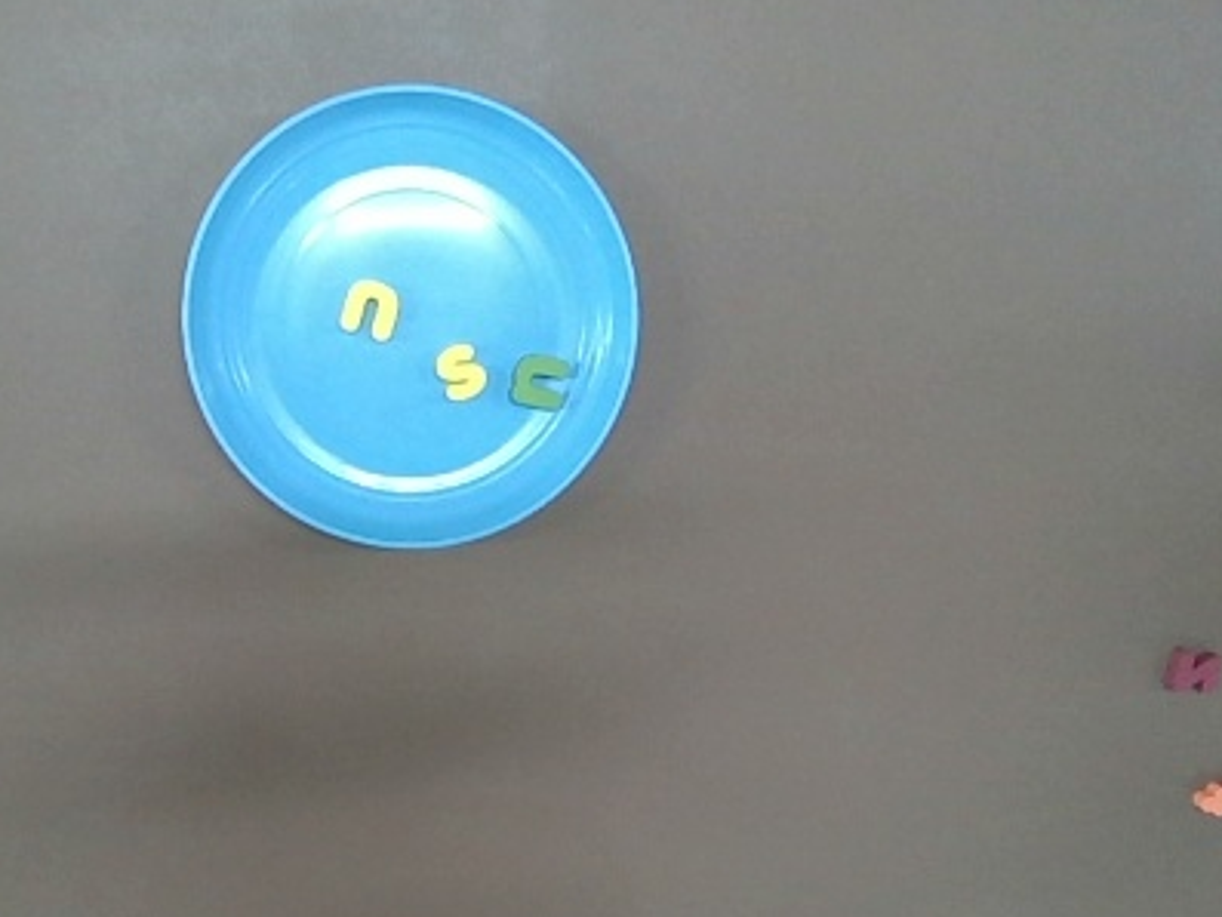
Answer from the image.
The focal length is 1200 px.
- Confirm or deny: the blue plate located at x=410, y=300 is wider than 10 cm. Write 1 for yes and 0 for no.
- 1
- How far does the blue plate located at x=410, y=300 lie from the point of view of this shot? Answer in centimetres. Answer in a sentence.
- The depth is 53.3 cm.
